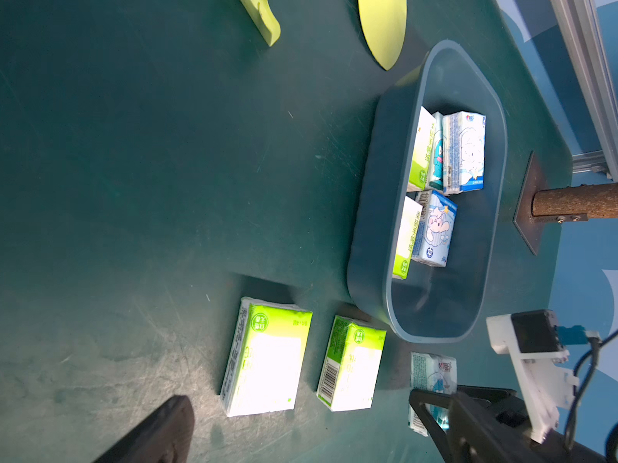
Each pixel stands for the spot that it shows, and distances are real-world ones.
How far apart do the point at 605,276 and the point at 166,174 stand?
2.839 feet

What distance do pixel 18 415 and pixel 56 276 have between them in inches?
2.70

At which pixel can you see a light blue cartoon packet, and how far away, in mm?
[432,377], 253 mm

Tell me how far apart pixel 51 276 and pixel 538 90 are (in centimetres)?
70.1

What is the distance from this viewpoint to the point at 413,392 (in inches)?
9.94

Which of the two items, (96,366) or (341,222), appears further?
(341,222)

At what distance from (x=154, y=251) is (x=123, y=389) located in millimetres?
79

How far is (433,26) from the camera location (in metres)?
0.301

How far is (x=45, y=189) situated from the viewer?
5.50 inches

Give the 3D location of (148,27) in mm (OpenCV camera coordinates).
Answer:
(-92, -110, 161)

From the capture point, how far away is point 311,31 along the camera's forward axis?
0.217 m

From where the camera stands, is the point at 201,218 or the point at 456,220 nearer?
the point at 201,218

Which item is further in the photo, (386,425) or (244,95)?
(386,425)

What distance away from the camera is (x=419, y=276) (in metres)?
0.302

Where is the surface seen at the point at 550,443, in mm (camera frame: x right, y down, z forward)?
(191, 155, 186)

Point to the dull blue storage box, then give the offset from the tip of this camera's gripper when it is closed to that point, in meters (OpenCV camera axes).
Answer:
[371,224], offset (0.048, -0.060, 0.125)

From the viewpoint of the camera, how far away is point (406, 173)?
192 mm

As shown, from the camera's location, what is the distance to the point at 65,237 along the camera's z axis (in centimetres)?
14.4

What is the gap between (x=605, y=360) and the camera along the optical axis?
516 millimetres
